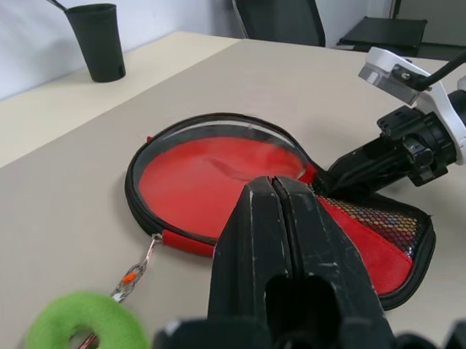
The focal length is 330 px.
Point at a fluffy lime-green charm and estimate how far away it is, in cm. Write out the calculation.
Location: (76, 313)
Edges: (31, 325), (140, 325)
Apparent size = 140 - 31 = 109 px
True size ≈ 7.0 cm
Depth = focal length · true size / apparent size = 330 · 7.0 / 109 = 21.2 cm
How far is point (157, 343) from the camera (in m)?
0.051
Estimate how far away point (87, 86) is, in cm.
60.1
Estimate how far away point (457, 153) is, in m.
0.253
